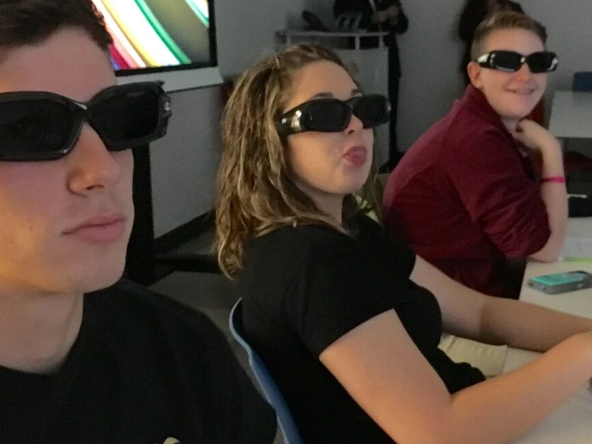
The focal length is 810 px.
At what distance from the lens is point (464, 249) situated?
2.08 meters

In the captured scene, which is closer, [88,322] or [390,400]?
[88,322]

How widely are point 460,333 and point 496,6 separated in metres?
5.54

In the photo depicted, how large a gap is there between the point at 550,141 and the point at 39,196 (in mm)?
1742

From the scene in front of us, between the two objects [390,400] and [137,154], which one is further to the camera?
[137,154]

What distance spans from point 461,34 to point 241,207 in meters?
5.96

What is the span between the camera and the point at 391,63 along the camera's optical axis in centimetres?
694

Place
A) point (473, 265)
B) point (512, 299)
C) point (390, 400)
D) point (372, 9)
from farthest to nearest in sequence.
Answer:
point (372, 9), point (473, 265), point (512, 299), point (390, 400)

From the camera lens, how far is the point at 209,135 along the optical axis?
512 cm

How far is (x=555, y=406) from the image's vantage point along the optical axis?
113 centimetres

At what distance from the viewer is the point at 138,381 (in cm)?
94

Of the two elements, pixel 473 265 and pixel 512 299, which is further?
pixel 473 265

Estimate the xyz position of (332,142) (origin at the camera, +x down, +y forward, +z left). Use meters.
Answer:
(-0.14, 1.39, -0.06)

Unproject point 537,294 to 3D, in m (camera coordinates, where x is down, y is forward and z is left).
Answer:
(0.16, 1.70, -0.52)

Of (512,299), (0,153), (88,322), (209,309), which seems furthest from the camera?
(209,309)

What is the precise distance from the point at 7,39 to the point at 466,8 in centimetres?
653

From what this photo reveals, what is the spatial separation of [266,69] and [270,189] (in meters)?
0.26

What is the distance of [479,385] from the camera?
114 centimetres

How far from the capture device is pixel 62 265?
2.59 feet

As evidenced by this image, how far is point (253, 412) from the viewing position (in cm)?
106

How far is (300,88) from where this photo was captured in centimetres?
143

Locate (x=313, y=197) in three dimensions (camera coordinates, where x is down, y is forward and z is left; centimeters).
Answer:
(-4, 141, -3)

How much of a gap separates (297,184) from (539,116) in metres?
4.06
